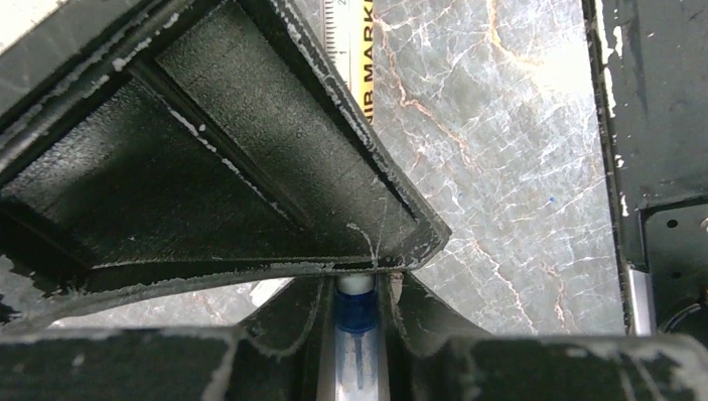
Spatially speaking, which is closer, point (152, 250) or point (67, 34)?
point (67, 34)

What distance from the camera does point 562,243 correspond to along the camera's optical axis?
0.300 meters

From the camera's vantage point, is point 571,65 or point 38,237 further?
point 571,65

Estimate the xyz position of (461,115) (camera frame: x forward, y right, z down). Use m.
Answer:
(0.277, 0.069, -0.055)

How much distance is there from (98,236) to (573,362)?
0.078m

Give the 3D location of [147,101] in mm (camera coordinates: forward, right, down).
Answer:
(72, -34, -16)

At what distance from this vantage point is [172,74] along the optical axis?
7.2 cm

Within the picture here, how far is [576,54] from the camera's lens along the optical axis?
0.246 m

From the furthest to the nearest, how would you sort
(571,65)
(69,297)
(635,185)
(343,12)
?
(635,185) → (571,65) → (343,12) → (69,297)

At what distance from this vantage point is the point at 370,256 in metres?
0.108

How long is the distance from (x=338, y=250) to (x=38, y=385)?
7.4 cm

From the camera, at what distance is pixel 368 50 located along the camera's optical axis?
99 millimetres

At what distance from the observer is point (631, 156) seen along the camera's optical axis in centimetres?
26.3

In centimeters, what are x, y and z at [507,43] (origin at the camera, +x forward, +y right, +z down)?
(25.2, 9.1, -9.3)

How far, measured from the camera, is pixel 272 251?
0.096 meters

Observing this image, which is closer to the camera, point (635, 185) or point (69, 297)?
point (69, 297)

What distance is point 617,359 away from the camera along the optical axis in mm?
33

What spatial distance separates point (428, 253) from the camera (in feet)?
0.375

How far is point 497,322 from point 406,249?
0.267 meters

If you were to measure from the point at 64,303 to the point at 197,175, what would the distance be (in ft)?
0.098

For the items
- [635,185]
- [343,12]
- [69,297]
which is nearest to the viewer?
[69,297]

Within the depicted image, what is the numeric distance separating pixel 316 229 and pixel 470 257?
0.246 m

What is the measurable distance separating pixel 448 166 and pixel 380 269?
20.1 centimetres
